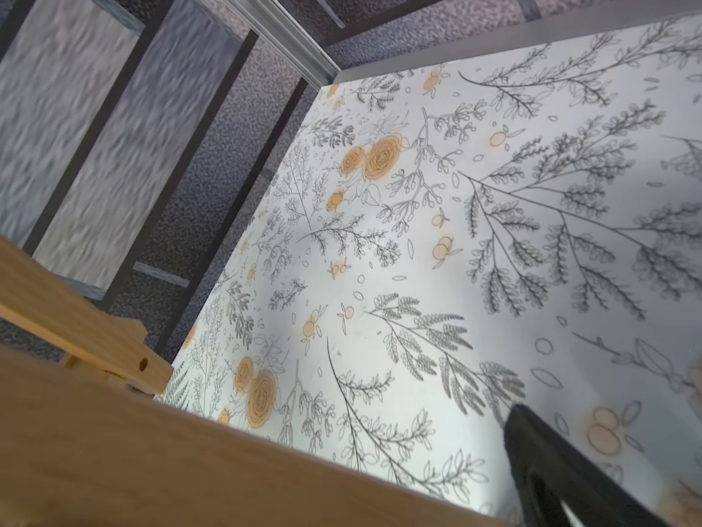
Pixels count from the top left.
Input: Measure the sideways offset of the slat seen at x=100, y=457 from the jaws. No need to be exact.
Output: 1 in to the left
